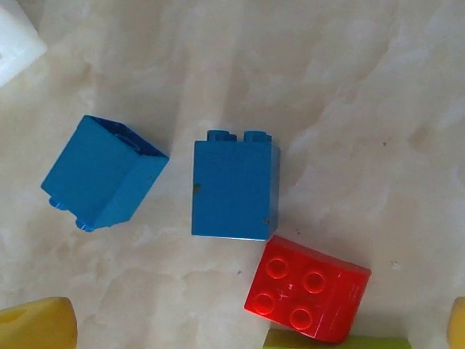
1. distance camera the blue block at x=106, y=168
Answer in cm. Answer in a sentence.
The z-distance from the camera to the blue block at x=106, y=168 is 16.4 centimetres.
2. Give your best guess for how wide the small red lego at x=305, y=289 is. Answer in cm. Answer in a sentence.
Side to side, the width of the small red lego at x=305, y=289 is about 3.3 centimetres.
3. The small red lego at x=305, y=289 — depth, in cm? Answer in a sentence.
The camera sees the small red lego at x=305, y=289 at a depth of 16.1 centimetres.
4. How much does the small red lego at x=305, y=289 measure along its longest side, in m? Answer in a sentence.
Lengthwise, the small red lego at x=305, y=289 comes in at around 0.046 metres.
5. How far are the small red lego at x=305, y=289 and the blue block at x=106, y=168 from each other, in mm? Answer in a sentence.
Measured in 3D, the distance from the small red lego at x=305, y=289 to the blue block at x=106, y=168 is 97 millimetres.
